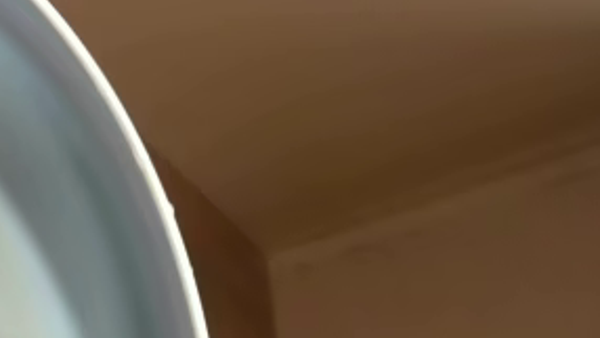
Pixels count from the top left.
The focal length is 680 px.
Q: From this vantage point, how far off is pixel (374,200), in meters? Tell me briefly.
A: From the lens, pixel (374,200) is about 0.88 meters away.
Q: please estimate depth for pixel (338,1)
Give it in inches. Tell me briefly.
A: Pixel (338,1) appears at a camera distance of 24 inches.
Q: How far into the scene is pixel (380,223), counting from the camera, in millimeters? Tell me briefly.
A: Pixel (380,223) sits 892 millimeters from the camera.
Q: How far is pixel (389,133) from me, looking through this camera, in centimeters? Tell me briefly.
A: From the lens, pixel (389,133) is about 78 centimeters away.
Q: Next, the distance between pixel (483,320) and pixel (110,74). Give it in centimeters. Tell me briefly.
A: Measured in 3D, the distance from pixel (483,320) to pixel (110,74) is 49 centimeters.
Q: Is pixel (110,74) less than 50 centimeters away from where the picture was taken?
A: No
